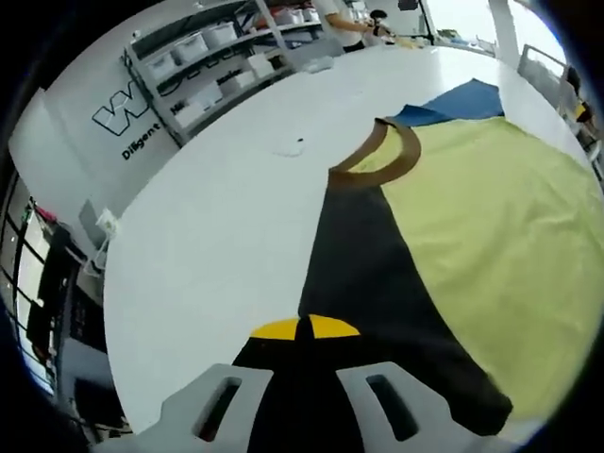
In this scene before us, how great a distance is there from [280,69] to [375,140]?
7.673ft

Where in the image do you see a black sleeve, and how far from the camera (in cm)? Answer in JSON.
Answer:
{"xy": [363, 274], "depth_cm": 12.8}

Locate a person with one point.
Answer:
[345, 24]

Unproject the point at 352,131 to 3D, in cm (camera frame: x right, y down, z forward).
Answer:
(6.3, -12.8, 24.8)

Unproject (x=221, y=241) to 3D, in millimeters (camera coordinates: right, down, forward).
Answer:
(-91, 16, 202)

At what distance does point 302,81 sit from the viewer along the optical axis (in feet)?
1.97

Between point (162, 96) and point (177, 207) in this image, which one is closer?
point (177, 207)

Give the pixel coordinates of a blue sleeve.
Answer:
(458,102)

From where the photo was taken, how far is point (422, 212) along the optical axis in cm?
13.8

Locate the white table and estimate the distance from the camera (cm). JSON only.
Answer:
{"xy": [208, 236], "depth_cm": 21.6}

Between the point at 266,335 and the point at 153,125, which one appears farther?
the point at 153,125

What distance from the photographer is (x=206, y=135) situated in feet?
1.81

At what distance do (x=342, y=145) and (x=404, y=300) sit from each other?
19.4 centimetres

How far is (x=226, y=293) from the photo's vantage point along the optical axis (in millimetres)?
160

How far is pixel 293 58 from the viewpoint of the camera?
145.5cm

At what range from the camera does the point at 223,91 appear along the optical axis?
182.1 cm

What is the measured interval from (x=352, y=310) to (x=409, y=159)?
0.491ft

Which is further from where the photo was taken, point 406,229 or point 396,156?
point 396,156

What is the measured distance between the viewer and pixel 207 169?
0.35 m

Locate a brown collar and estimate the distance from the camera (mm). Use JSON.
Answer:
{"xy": [392, 155], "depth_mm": 184}

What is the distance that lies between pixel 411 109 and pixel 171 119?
1876 mm

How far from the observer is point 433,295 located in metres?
0.10
